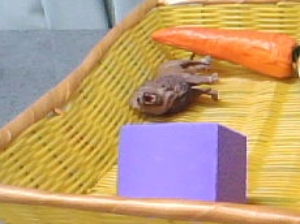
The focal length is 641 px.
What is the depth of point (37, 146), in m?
0.45
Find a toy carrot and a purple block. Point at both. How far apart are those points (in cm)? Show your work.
Toy carrot: at (226, 50), depth: about 60.3 cm
Purple block: at (180, 162), depth: about 34.7 cm
Gap in the image plane: about 11.5 cm
Depth gap = 60.3 - 34.7 = 25.6 cm
Straight-line distance = sqrt(gap in the image plane^2 + depth gap^2) = sqrt(11.5^2 + 25.6^2) = 28.1 cm
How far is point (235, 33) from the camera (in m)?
0.61
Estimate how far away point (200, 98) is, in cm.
58.9
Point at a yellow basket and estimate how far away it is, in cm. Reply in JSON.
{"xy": [223, 219], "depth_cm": 31.7}
